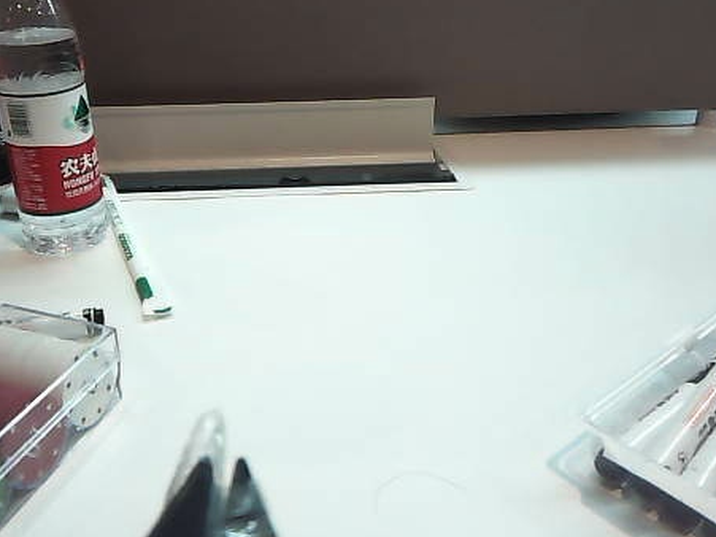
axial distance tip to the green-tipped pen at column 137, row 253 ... 37.1 centimeters
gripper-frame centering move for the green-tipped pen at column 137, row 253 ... left 10.5 centimeters, down 20.8 centimeters
